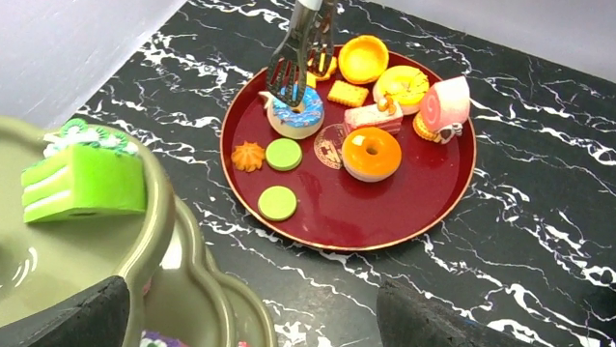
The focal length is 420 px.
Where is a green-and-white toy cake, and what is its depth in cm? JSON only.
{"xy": [85, 183], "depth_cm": 18.8}
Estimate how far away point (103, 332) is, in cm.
12.5
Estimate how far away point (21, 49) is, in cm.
51.4
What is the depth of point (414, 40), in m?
0.59
